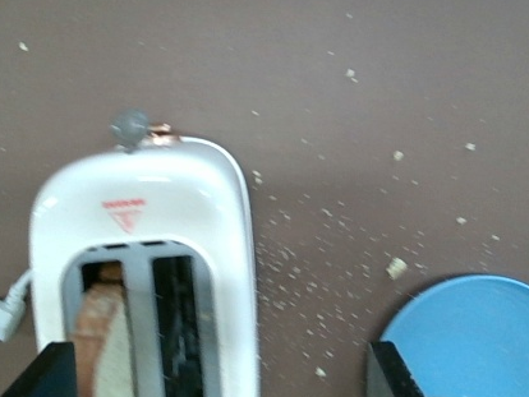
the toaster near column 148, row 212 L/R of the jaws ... left
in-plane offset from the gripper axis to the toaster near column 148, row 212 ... left 5.1 cm / up 2.4 cm
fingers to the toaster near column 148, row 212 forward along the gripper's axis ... 12.2 cm
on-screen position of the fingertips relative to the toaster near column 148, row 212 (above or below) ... below
